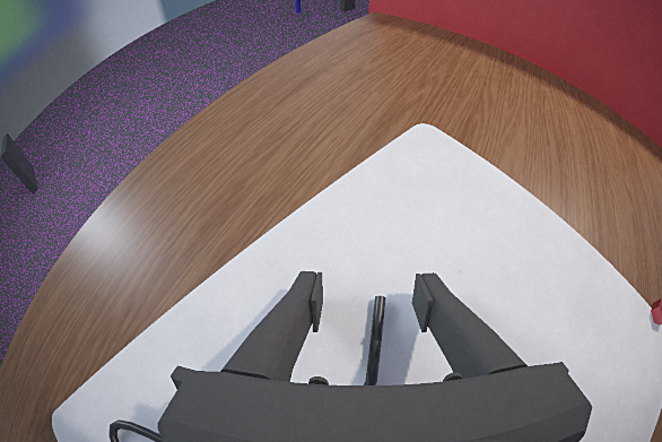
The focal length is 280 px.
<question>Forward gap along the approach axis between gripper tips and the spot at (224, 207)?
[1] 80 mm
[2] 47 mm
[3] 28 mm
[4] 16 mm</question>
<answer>2</answer>
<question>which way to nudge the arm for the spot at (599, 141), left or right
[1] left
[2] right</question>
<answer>2</answer>
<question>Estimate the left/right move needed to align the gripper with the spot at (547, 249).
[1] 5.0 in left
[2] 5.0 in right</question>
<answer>2</answer>
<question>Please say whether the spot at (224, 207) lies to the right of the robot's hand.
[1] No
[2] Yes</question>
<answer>1</answer>
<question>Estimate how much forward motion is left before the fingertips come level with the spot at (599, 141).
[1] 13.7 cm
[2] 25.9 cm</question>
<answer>1</answer>
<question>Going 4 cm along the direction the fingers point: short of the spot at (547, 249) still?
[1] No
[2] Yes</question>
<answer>1</answer>
